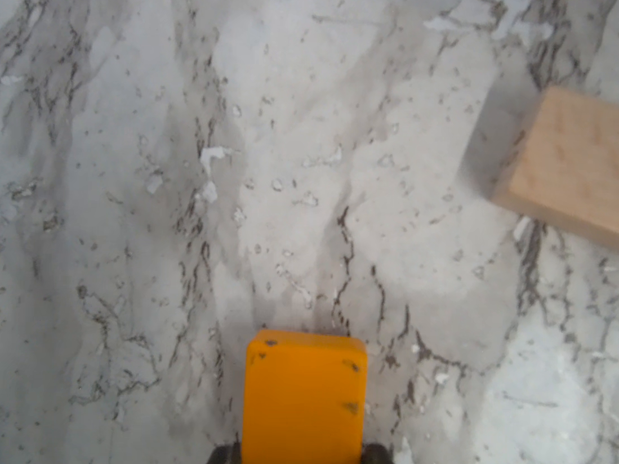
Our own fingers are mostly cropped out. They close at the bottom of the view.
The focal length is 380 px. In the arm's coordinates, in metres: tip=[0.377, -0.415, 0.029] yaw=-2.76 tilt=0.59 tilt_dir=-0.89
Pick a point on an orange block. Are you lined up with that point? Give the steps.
Orange block: pixel (306, 372)
Where the gripper would land: (291, 460)
Gap right in the picture ≈ 0.007 m
Gap up in the picture ≈ 0.024 m
Picture right, in the arm's axes = (cos(yaw), sin(yaw)) = (cos(-2.76), sin(-2.76)) = (-0.928, -0.372)
Picture up, in the arm's axes = (-sin(yaw), cos(yaw)) = (0.372, -0.928)
Move = gap right · picture right + gap up · picture up = 0.007 · (-0.928, -0.372) + 0.024 · (0.372, -0.928) = (0.002, -0.025) m
Target = tip + move = (0.377, -0.415) + (0.002, -0.025) = (0.379, -0.440) m
Length of the move = √(0.002² + (-0.025)²) = 0.025 m
Lined up (within 0.02 m)? 0.025 ≥ 0.02, so no
